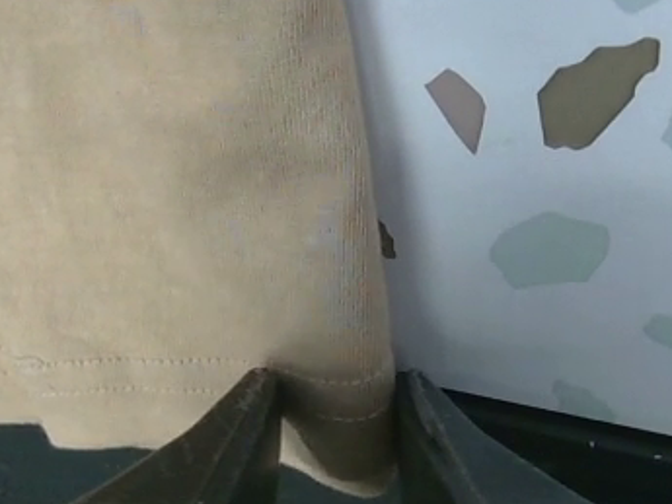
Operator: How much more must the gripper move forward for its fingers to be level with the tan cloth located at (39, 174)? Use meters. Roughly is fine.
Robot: Approximately 0.03 meters.
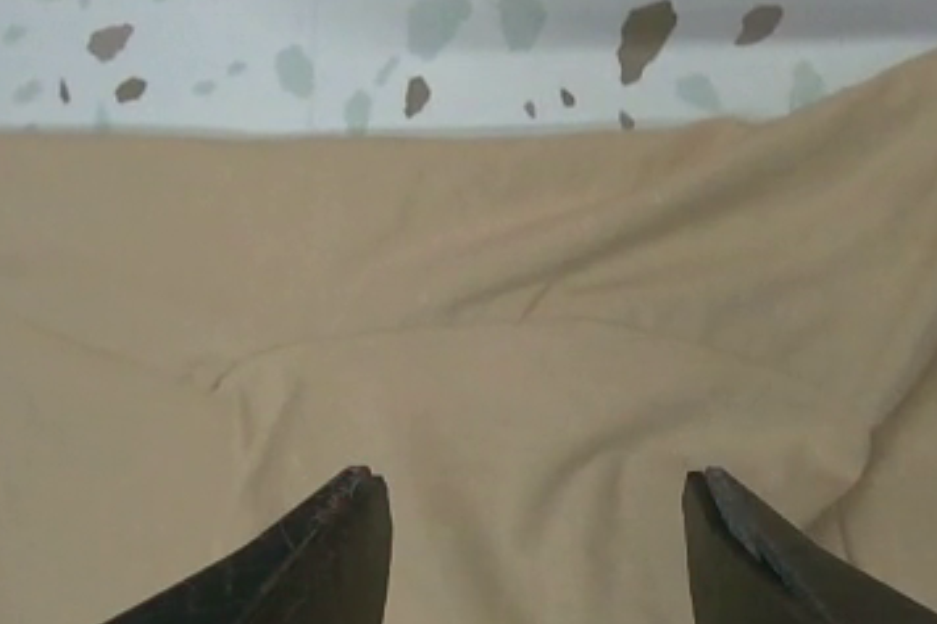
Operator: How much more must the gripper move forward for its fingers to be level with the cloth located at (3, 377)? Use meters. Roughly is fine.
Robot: Approximately 0.16 meters.
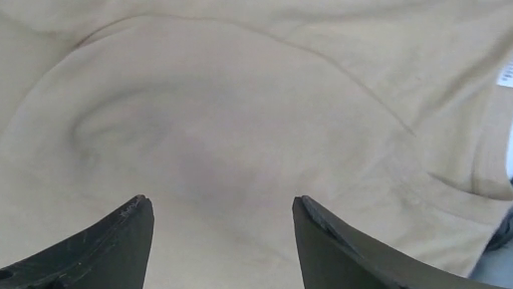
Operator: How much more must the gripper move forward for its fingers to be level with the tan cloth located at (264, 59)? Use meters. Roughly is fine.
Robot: Approximately 0.10 meters.
